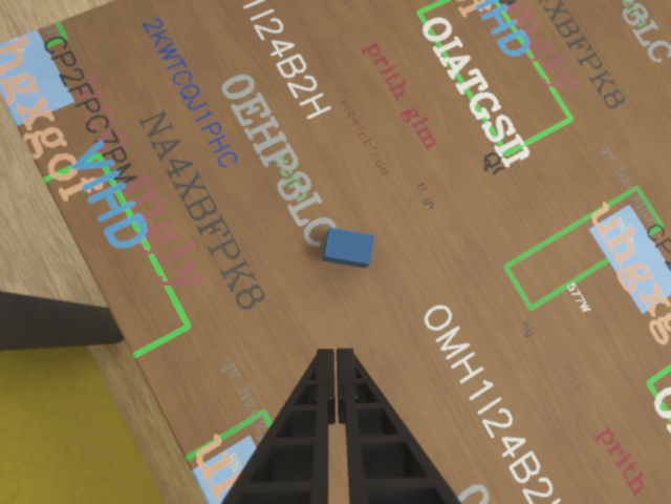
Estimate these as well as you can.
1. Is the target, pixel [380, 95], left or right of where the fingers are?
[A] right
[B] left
A
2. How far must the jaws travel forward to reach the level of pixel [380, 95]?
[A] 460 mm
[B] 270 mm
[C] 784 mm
B
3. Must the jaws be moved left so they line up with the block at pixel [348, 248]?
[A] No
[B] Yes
A
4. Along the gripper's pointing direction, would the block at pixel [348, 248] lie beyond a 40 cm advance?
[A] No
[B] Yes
A
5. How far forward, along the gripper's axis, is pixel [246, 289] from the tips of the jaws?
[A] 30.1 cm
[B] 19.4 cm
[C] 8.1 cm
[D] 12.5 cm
B
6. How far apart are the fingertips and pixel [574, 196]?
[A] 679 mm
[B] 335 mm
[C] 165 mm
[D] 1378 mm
B
